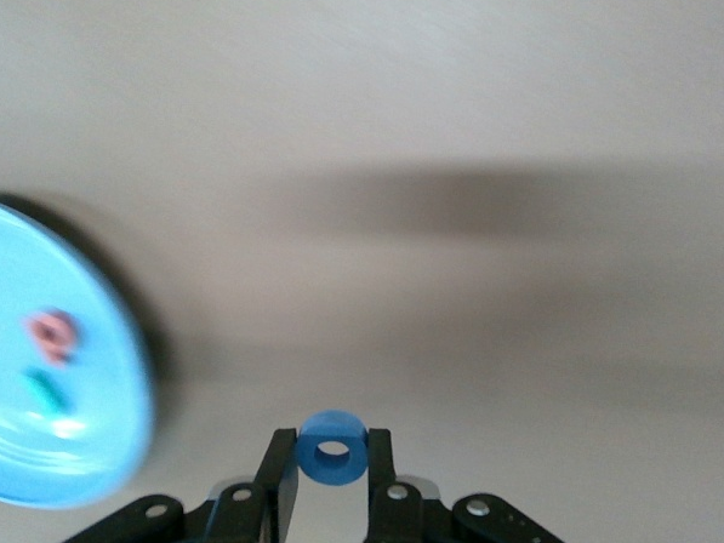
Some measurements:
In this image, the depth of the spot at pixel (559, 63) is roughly 183mm.
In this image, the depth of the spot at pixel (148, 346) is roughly 260mm.
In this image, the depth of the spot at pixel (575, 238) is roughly 202mm.
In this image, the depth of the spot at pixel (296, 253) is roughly 227mm.
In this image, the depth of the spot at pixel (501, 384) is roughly 230mm.
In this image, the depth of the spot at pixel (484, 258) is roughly 212mm.
